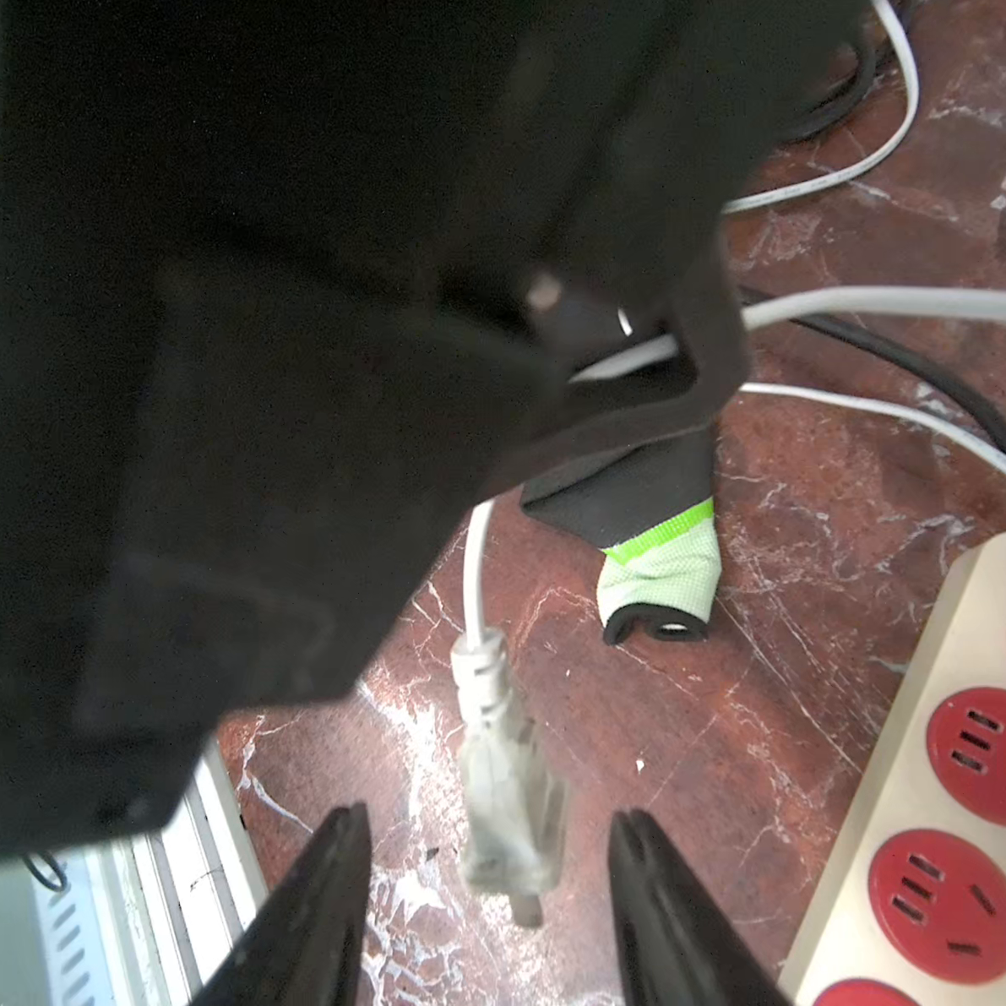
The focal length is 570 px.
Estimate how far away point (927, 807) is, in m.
0.176
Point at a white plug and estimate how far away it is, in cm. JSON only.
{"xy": [512, 789], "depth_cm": 10.4}
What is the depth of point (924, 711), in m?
0.183
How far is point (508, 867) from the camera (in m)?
0.105
